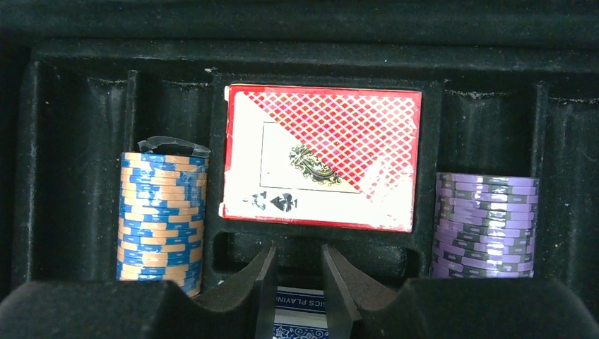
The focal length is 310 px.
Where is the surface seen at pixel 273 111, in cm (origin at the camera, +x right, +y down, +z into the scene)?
(-1.5, -3.0, 14.6)

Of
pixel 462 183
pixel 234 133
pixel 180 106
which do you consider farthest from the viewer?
pixel 180 106

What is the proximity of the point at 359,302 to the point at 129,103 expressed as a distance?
0.484 ft

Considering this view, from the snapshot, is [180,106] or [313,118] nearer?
[313,118]

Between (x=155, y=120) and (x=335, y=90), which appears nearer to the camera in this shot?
(x=335, y=90)

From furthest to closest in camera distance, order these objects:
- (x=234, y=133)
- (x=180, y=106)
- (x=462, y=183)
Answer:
(x=180, y=106) → (x=234, y=133) → (x=462, y=183)

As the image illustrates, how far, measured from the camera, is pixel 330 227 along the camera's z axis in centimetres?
14.8

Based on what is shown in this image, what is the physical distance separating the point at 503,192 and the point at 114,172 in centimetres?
19.6

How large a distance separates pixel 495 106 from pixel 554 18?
0.167ft

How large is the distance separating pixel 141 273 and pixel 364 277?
10.0 centimetres

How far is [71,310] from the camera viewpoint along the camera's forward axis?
31mm

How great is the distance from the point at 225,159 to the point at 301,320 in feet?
0.273

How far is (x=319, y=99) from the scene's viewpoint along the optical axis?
14.4 cm

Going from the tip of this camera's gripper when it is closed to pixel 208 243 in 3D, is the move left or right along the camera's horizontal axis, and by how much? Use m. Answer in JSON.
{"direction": "left", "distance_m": 0.046}

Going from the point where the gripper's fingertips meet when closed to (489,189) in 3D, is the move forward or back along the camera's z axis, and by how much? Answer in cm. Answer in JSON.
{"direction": "back", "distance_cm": 2.6}

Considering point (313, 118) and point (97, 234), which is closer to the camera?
point (313, 118)

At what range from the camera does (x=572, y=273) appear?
0.151 metres

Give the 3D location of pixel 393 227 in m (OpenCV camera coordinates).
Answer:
(0.041, 0.025, 0.142)

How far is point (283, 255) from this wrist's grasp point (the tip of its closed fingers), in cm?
2.5

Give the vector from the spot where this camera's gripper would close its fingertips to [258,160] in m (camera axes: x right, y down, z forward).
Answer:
(-0.020, -0.042, 0.001)

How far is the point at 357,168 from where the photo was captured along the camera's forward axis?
143mm

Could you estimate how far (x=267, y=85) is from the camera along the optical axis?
146 mm

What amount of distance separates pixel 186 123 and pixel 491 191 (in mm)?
153

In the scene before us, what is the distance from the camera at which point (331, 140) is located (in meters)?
0.144

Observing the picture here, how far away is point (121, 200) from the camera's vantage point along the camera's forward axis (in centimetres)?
13.7

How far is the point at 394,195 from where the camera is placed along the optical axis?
141 mm

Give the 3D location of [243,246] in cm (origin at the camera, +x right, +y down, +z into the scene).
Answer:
(-3.4, 4.0, 16.9)
